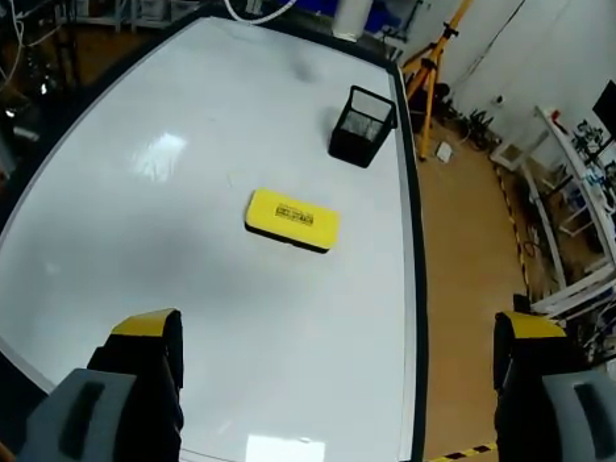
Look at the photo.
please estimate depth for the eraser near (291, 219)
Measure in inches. 13.0 inches
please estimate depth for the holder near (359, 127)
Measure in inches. 15.7 inches
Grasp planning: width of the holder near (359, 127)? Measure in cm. 7.5 centimetres
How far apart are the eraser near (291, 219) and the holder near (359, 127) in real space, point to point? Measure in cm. 17.1 centimetres
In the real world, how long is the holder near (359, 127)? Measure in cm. 11.9 centimetres
